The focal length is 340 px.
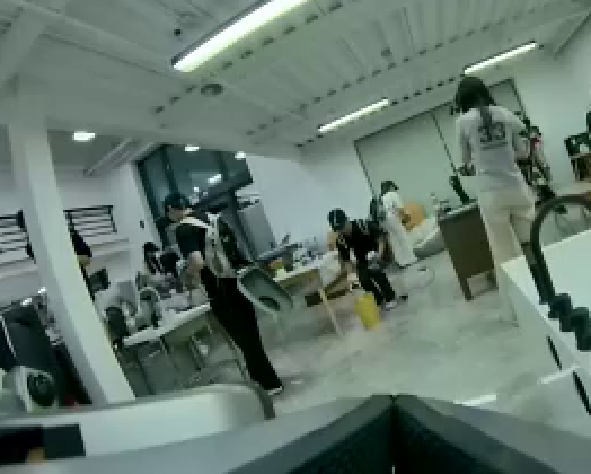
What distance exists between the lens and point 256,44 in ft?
10.216

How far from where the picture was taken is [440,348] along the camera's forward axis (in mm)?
2105

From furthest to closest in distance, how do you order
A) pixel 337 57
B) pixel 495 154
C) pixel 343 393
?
pixel 337 57
pixel 343 393
pixel 495 154

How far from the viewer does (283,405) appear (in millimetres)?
2405

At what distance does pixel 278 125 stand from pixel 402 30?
225.4 cm

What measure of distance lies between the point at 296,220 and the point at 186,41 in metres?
3.080

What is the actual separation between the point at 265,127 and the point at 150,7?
9.638 ft

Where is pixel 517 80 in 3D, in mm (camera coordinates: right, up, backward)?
(3201, 2405, -4058)

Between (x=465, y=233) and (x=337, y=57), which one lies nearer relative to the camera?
(x=465, y=233)

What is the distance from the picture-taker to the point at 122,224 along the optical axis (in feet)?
19.485

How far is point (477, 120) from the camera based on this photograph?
169.0cm

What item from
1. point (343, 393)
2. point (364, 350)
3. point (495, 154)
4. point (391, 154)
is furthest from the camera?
point (391, 154)

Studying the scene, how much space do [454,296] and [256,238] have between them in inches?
129.41

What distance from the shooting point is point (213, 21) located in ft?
8.506

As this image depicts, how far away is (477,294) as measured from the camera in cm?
269.8

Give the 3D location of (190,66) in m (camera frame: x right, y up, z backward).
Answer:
(-0.861, 1.293, -2.547)

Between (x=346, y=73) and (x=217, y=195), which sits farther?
(x=217, y=195)

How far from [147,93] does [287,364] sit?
2985mm

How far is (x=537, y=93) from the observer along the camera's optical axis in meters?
3.975

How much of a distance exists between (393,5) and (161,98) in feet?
8.269

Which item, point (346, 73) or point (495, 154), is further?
point (346, 73)

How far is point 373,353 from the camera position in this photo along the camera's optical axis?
2.564 meters

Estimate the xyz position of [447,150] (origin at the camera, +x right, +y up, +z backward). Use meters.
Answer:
(2.187, 1.296, -4.544)
